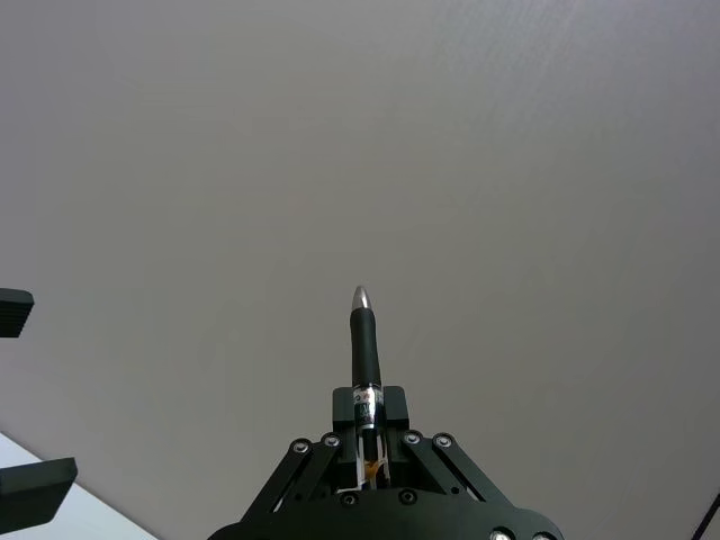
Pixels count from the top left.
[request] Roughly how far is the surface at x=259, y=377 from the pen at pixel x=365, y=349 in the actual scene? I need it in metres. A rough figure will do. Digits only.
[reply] 0.17
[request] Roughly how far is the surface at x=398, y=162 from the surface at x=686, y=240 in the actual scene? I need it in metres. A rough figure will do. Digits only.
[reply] 0.20
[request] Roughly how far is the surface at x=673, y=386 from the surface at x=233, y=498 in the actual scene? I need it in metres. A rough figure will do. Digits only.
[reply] 0.31
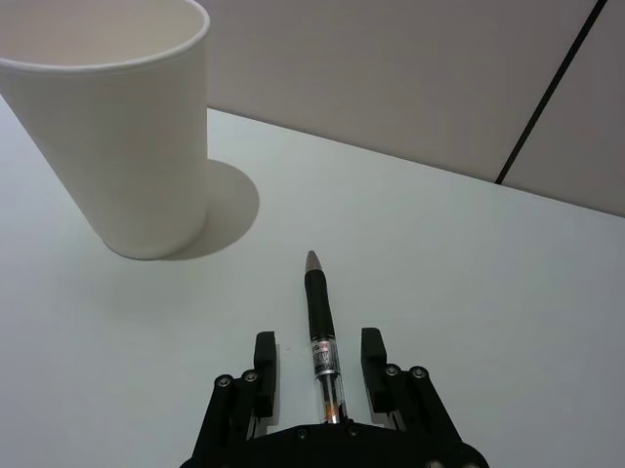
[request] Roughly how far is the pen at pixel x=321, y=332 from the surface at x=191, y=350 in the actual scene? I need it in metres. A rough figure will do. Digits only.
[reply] 0.07
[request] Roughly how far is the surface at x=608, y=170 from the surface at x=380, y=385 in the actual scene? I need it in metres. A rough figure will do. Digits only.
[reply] 0.23
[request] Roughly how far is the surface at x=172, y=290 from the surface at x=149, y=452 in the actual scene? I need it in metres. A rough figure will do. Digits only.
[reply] 0.08
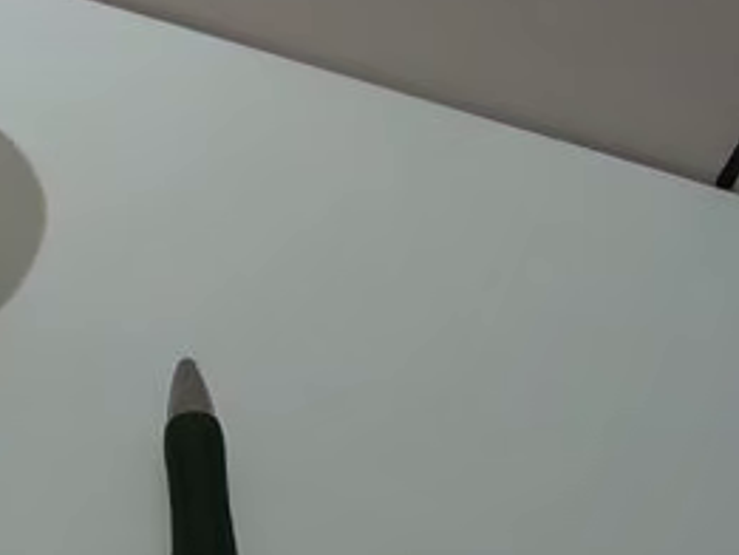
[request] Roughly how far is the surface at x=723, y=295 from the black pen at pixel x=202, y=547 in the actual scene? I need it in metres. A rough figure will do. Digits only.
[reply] 0.15
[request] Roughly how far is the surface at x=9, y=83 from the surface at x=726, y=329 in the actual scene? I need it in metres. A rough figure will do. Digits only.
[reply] 0.19
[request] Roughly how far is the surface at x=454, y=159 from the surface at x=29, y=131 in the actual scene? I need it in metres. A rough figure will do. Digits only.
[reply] 0.11
